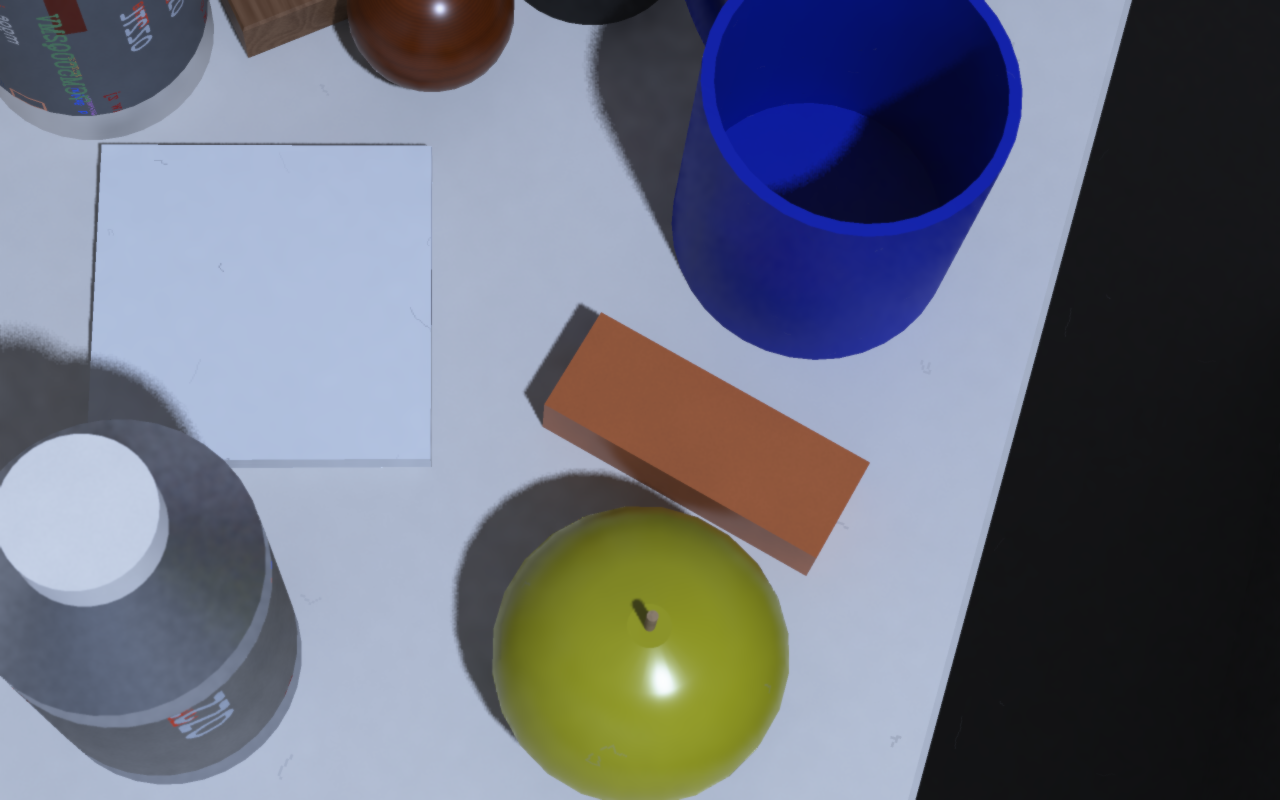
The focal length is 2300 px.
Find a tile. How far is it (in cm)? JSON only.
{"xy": [268, 300], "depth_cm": 57.6}
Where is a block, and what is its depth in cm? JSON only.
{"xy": [703, 443], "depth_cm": 56.0}
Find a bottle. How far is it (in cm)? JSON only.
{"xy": [143, 601], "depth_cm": 44.0}
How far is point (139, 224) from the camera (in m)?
0.58
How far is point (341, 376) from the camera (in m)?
0.57
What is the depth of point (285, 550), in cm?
56.5
